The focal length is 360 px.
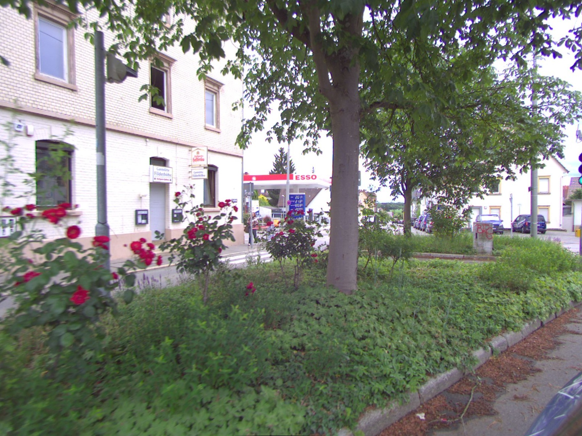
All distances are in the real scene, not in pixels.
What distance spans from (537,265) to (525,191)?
3930 centimetres

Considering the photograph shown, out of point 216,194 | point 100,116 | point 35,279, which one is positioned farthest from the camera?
point 216,194

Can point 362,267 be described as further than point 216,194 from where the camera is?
No

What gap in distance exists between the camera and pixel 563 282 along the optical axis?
6193 mm

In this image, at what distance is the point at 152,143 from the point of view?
42.5 feet

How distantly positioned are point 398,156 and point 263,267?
12.8 feet

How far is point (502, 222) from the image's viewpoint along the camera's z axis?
33812mm

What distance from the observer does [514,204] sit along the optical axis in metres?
40.0

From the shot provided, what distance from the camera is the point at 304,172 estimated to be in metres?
36.9

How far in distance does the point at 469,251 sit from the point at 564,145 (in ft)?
15.6

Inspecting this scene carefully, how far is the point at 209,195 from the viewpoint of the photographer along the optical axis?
1681 cm

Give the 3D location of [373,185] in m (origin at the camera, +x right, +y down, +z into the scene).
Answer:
(1.72, -0.67, 7.69)

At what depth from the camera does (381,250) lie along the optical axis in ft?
20.0

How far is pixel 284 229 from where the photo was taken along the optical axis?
5.84 metres

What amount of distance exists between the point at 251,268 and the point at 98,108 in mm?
3723

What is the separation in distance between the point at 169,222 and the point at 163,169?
6.71 ft

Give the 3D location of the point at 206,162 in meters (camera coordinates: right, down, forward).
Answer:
(-3.76, -2.35, 15.86)

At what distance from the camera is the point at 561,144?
10873mm

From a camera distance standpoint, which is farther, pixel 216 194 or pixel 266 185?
pixel 266 185

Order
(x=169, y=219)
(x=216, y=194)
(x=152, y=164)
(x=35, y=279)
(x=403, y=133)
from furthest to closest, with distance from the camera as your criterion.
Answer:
1. (x=216, y=194)
2. (x=169, y=219)
3. (x=152, y=164)
4. (x=35, y=279)
5. (x=403, y=133)

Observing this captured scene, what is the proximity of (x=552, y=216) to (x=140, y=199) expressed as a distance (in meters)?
42.3

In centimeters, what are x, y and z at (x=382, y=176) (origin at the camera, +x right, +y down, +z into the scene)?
(373, -165, 1497)
